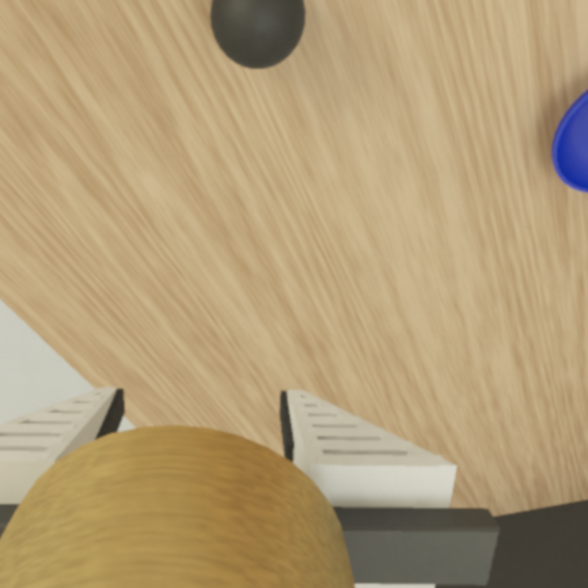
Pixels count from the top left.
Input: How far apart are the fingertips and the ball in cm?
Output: 29.0 centimeters
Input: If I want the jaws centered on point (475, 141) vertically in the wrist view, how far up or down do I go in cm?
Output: 4.6 centimeters up
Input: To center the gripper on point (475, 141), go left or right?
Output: right
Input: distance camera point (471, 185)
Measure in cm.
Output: 49.6 centimeters
